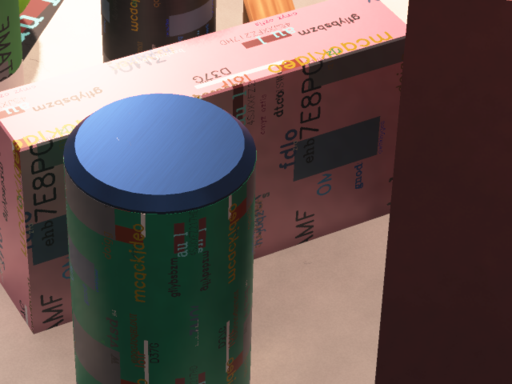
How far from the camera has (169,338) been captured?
0.611 m

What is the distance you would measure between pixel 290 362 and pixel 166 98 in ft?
0.431

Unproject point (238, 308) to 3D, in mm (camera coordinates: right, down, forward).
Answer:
(-6, 41, 623)

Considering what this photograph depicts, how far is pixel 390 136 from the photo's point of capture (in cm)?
73.6

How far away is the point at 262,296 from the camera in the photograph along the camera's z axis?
0.721m

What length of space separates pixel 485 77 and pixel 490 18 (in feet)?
0.066

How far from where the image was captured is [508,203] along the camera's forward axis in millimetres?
534

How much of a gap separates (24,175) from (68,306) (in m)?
0.072

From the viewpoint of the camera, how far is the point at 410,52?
50.7 cm

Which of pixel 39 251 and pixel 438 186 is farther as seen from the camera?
pixel 39 251

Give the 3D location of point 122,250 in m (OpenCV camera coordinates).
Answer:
(-0.045, 0.020, 0.588)

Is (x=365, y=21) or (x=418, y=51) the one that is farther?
(x=365, y=21)

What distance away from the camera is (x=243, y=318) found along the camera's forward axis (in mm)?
630

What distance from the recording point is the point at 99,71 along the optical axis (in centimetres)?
68.3

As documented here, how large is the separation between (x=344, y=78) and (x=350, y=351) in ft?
0.359

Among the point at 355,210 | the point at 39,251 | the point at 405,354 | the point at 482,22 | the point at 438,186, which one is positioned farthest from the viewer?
the point at 355,210

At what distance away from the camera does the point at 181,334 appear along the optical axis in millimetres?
610
